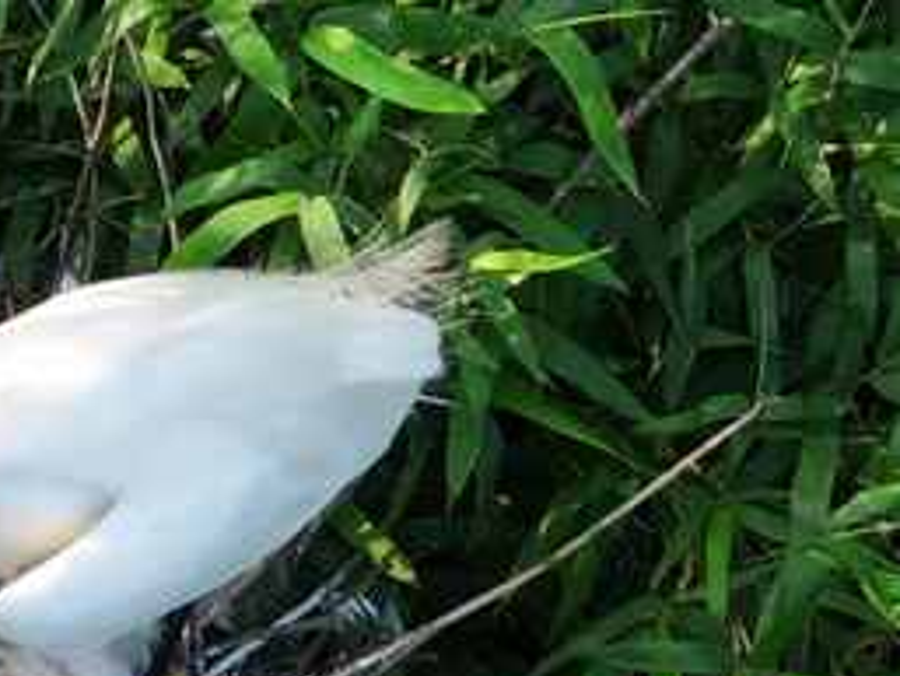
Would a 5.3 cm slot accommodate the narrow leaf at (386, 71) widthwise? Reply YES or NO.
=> YES
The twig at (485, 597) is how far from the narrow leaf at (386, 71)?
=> approximately 38 cm
